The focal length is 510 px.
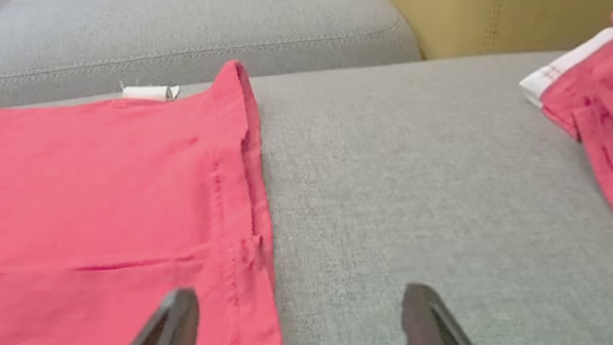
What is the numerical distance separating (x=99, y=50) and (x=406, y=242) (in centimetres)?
46.9

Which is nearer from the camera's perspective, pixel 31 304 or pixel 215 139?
pixel 31 304

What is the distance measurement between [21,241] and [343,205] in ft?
0.42

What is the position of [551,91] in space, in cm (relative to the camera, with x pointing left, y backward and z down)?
(-13.0, -28.2, -4.2)

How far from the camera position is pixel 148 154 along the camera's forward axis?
247mm

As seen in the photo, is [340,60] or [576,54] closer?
[576,54]

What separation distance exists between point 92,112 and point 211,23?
1.018ft

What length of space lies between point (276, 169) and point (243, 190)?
34 mm

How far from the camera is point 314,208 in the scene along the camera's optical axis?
0.21 m

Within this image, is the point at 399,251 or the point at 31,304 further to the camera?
the point at 399,251

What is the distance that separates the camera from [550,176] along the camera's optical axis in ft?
0.74

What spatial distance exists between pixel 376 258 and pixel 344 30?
443 millimetres

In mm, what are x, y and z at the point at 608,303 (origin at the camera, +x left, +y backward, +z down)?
(-98, -161, 42)

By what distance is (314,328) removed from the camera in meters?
0.15

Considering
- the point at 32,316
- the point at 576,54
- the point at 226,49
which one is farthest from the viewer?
the point at 226,49

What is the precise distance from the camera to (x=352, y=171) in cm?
23.2

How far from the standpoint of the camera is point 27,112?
0.977 ft

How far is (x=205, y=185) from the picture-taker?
0.21 meters

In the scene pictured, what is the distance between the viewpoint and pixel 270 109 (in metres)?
0.30

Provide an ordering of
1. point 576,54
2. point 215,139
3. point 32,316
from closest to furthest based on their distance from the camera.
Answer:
1. point 32,316
2. point 215,139
3. point 576,54

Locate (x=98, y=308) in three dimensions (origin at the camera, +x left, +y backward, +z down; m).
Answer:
(0.067, -0.156, 0.043)

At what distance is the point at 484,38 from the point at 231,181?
1.384 ft

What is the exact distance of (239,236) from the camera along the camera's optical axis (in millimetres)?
181
